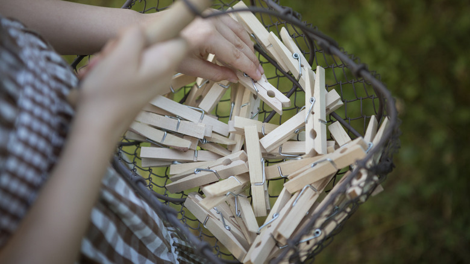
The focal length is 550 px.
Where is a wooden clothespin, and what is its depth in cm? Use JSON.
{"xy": [256, 172], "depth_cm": 43.4}
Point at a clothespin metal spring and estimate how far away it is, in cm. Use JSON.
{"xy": [263, 173], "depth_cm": 43.3}
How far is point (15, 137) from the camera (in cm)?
29.2
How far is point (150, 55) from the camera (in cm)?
30.0
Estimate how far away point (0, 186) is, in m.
0.287
